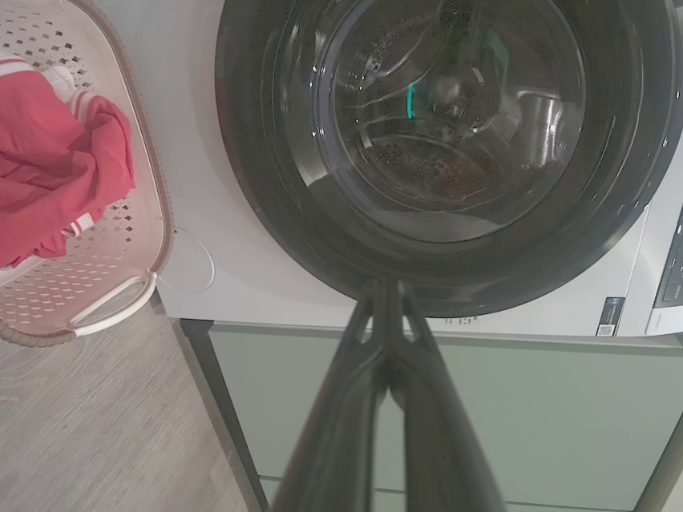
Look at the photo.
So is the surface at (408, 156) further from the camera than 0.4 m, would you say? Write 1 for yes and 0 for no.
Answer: 1
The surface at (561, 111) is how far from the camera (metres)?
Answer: 0.412 m or so.
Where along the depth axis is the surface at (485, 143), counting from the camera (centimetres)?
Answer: Its depth is about 45.8 cm.
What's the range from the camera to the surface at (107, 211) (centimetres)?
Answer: Somewhere near 52.3 cm.
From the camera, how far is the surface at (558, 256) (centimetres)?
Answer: The surface at (558, 256) sits about 44.9 cm away.
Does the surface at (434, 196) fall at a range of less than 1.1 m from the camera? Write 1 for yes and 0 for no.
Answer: 1
